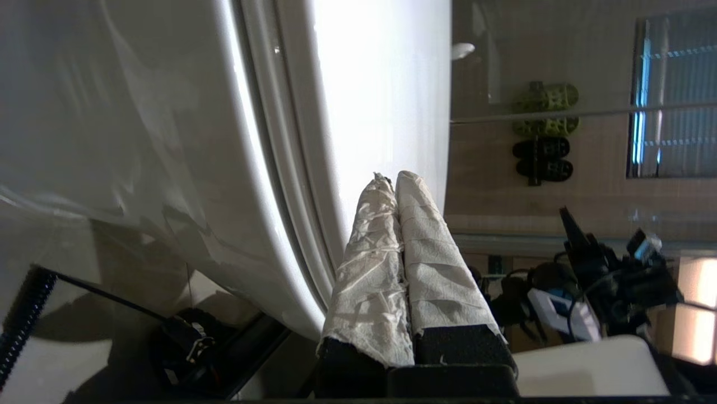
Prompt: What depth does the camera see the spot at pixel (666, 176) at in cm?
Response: 141 centimetres.

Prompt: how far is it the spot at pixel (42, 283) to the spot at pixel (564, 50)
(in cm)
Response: 175 centimetres.

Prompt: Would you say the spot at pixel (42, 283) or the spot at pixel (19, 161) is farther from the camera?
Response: The spot at pixel (42, 283).

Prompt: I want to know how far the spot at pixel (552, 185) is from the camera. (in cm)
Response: 157 centimetres.

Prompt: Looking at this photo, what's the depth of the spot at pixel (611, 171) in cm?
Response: 148 centimetres.

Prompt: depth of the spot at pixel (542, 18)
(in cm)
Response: 146 centimetres.

